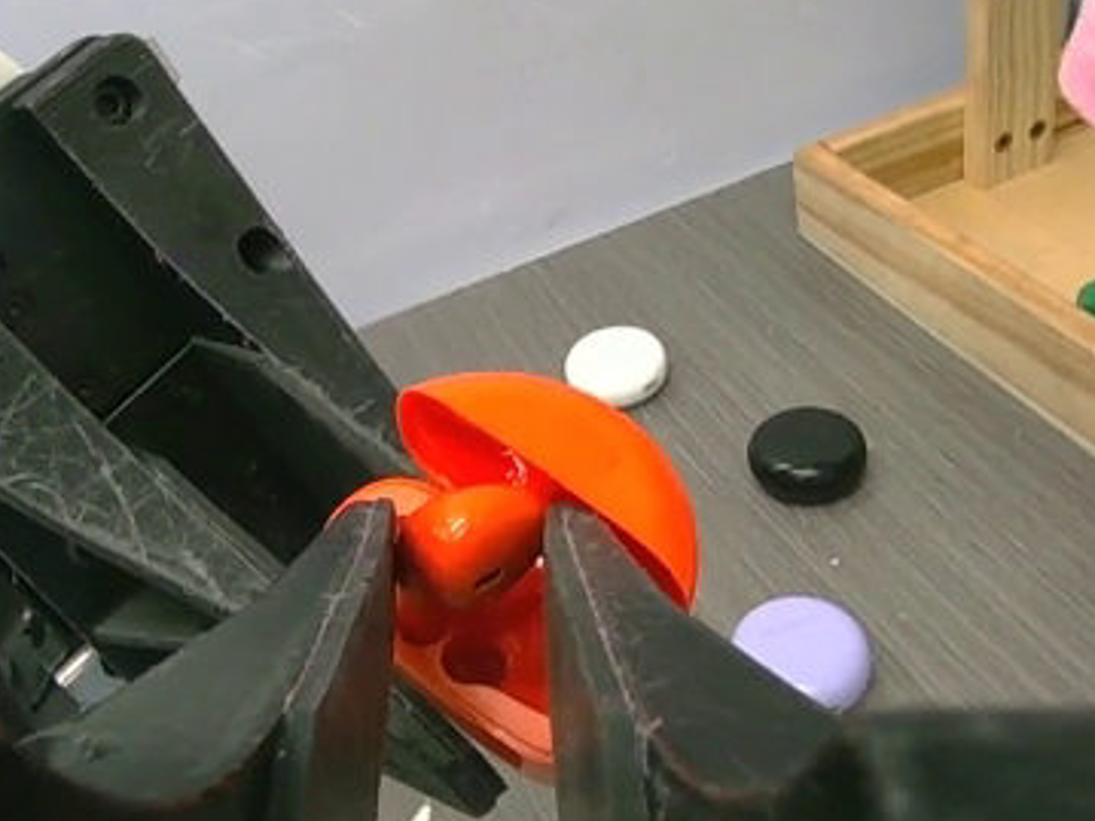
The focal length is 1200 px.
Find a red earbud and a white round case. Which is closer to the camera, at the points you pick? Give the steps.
Red earbud: at (477, 526), depth ≈ 13.7 cm
White round case: at (614, 364), depth ≈ 57.9 cm
Depths: 13.7 < 57.9
Closer: red earbud
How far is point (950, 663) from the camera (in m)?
0.424
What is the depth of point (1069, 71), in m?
0.268
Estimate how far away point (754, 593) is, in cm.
46.9
